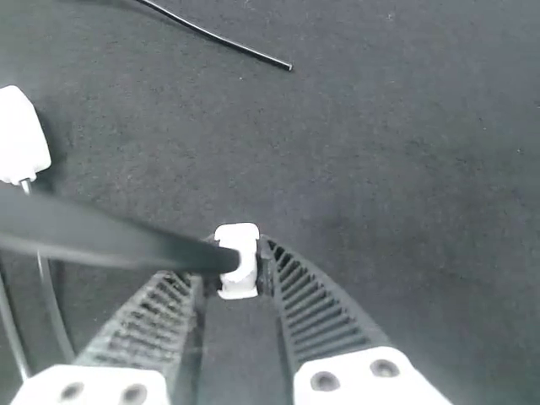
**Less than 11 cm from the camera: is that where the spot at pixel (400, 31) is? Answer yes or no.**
no

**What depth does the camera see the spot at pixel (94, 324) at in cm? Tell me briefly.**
Close to 19.6 cm.

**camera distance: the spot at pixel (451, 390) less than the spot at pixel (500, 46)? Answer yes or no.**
yes

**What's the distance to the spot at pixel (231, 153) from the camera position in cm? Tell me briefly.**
It's roughly 23.0 cm from the lens.

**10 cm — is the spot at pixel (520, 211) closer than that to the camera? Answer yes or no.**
no

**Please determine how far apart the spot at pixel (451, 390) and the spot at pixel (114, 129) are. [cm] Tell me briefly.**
Somewhere around 23.4 cm.

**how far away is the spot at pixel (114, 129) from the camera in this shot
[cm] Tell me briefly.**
Its depth is about 23.1 cm.

